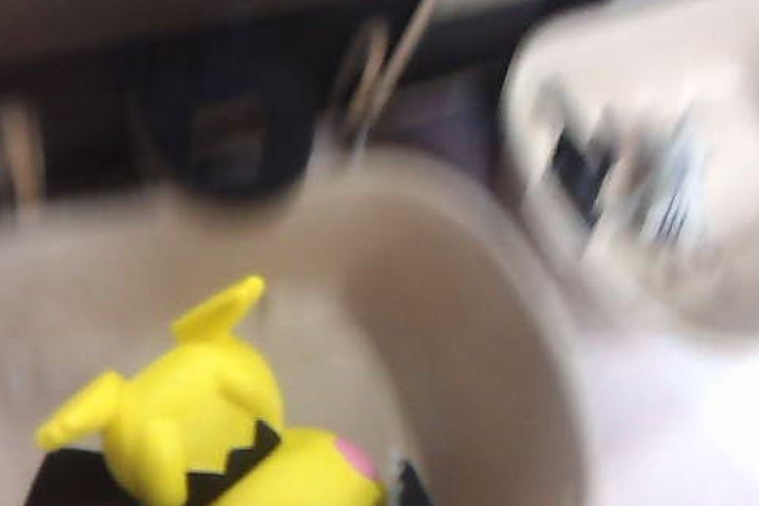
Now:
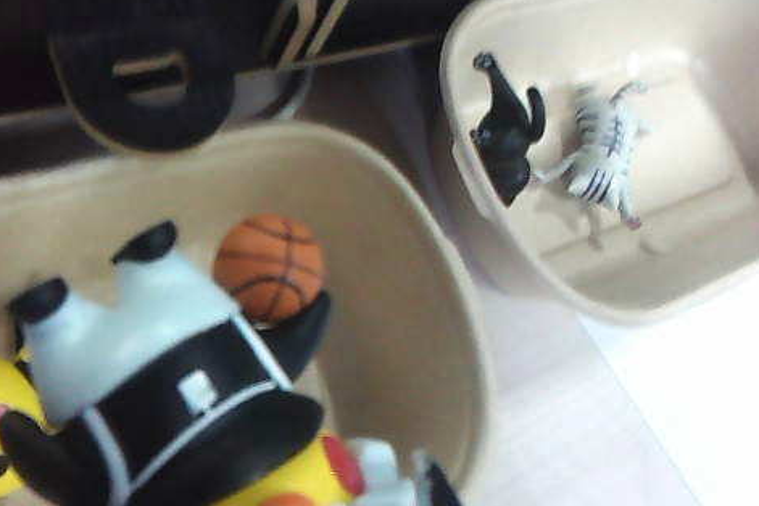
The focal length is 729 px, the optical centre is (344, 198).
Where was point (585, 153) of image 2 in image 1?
[655, 181]
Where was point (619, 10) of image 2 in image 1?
[673, 33]
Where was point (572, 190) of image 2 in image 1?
[647, 220]
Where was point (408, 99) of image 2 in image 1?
[466, 140]
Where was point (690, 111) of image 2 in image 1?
[753, 132]
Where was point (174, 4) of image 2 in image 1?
[250, 49]
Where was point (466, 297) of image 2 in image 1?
[566, 334]
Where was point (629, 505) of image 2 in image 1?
out of view
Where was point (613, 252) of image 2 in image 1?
[697, 281]
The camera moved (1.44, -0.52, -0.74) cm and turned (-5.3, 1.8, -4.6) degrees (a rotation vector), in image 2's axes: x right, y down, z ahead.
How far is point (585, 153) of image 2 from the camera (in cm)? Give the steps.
Same point in image 1: (655, 181)
Lens distortion: small
Without the rotation = (655, 181) rotated by (5.3, -1.8, 4.6) degrees = (633, 138)
Shift in x = 633 - 585 = 48 px
Pixels from centre = 633 - 344 = 289 px
Depth = (focal length · move right - pixels from centre · move ahead) / shift = (729 · 1.44 - 289 · (-0.74)) / 48 = (1049.76 - (-213.86)) / 48 = 1263.62 / 48 = 26.3 cm
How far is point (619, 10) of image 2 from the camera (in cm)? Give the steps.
Same point in image 1: (673, 33)
Lens distortion: small
Without the rotation = (673, 33) rotated by (5.3, -1.8, 4.6) degrees = (668, -10)
Shift in x = 668 - 619 = 49 px
Pixels from centre = 668 - 344 = 324 px
Depth = (focal length · move right - pixels from centre · move ahead) / shift = (729 · 1.44 - 324 · (-0.74)) / 49 = (1049.76 - (-239.76)) / 49 = 1289.52 / 49 = 26.3 cm
